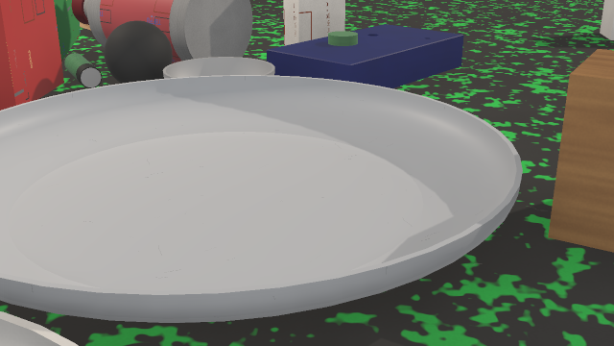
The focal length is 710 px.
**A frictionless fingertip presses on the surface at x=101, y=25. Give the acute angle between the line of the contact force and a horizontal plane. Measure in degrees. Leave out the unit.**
9

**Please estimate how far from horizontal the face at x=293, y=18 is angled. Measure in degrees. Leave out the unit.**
90

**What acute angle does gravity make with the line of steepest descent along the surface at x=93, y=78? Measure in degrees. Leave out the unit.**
0

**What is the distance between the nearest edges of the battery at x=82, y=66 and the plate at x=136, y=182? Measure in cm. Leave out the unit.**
9

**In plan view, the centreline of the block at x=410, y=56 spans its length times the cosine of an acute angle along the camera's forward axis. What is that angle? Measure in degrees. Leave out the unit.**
41

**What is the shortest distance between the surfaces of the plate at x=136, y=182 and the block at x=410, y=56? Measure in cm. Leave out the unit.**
4

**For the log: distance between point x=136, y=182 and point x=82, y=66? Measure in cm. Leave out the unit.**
19

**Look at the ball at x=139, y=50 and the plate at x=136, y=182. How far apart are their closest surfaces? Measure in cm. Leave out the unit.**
6

